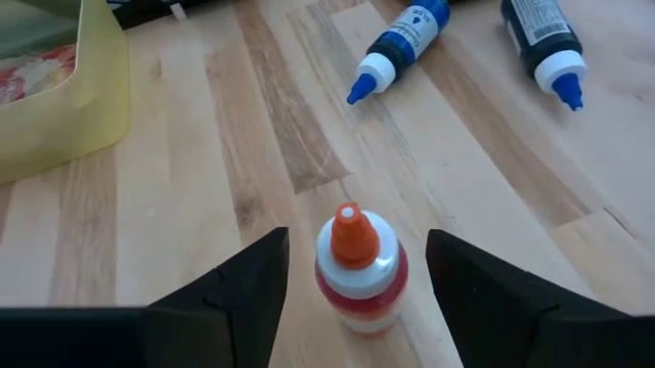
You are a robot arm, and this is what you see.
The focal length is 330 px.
Estimate how far from the lens the red bottle @ (358,267) is.
4.0 inches
I'm wondering how far the red bottle @ (358,267) is from the spot at pixel (447,296).
1.0 inches
How much distance separates the camera from the spot at pixel (370,266)?
4.0 inches
Which is nearer to us in this shot, the spot at pixel (292,211) or the spot at pixel (51,190)?
the spot at pixel (292,211)
From where this photo was taken, how far away is the spot at pixel (503,174)?
8.5 inches
